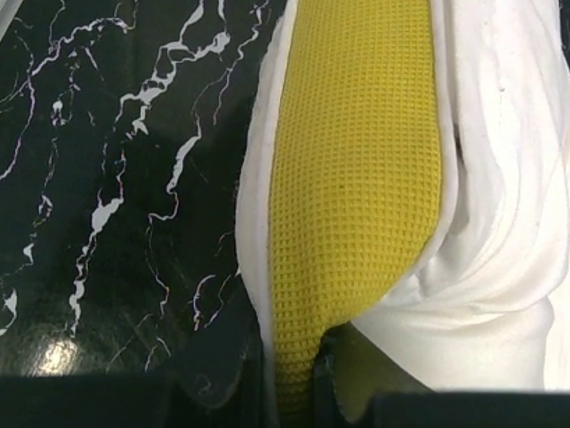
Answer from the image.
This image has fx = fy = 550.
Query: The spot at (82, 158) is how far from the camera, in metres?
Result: 0.380 metres
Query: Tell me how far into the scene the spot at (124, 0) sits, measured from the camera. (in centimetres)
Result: 41.7 centimetres
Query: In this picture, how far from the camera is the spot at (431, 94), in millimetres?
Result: 112 millimetres
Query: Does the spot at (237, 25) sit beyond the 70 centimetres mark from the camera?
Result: No
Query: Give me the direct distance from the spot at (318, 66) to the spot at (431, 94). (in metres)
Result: 0.025 metres
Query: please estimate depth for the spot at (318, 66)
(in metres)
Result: 0.118 metres
